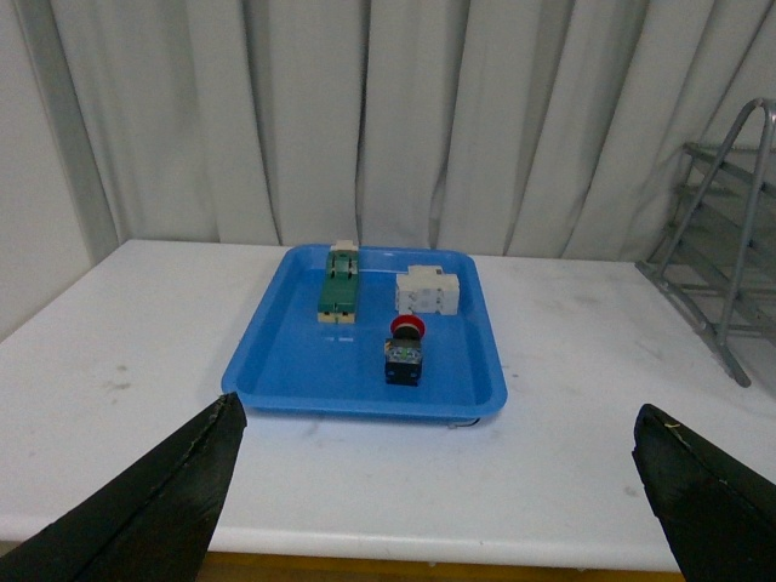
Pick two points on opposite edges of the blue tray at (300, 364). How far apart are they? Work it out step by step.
Actual size: about 26.1 cm
Edges: (248, 325), (493, 339)
Size in pixels = sqrt((493 - 248)^2 + (339 - 325)^2) = 245 px
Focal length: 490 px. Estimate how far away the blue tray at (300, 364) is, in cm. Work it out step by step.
Distance from the camera = focal length * actual size / size in pixels = 490 * 26.1 / 245 = 52.2 cm
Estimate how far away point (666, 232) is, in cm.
70.4
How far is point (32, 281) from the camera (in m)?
0.59
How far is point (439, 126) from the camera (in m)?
0.62
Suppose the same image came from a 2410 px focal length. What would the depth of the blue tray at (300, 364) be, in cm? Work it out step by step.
Distance from the camera = focal length * actual size / size in pixels = 2410 * 26.1 / 245 = 256.7 cm
